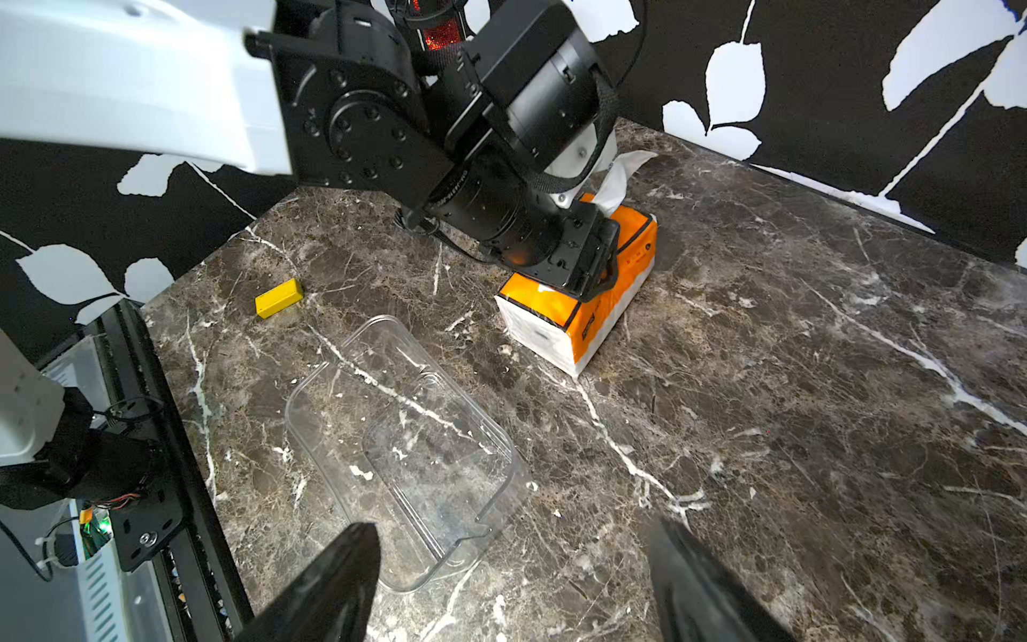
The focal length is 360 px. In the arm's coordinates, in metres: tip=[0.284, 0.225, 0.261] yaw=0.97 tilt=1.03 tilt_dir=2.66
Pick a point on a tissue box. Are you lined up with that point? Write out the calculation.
Tissue box: pixel (587, 317)
Spot straight below the gripper: (566, 559)
Error right in the image ≈ 0.035 m
Error up in the image ≈ 0.178 m
Image right, in the arm's axes = (cos(yaw), sin(yaw)) = (cos(0.97), sin(0.97)) = (0.565, 0.825)
Image up, in the arm's axes = (-sin(yaw), cos(yaw)) = (-0.825, 0.565)
Move = error right × image right + error up × image up = 0.035 × (0.565, 0.825) + 0.178 × (-0.825, 0.565) = (-0.127, 0.129) m
Goal = tip + move = (0.284, 0.225) + (-0.127, 0.129) = (0.157, 0.354) m
Length of the move = √((-0.127)² + 0.129²) = 0.181 m
Lined up (within 0.02 m)? 0.181 ≥ 0.02, so no
